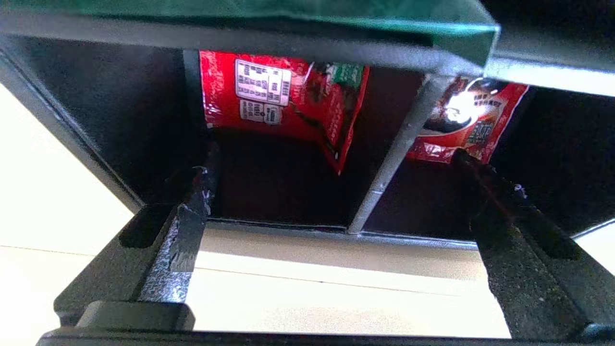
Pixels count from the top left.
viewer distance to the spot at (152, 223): 8 cm.
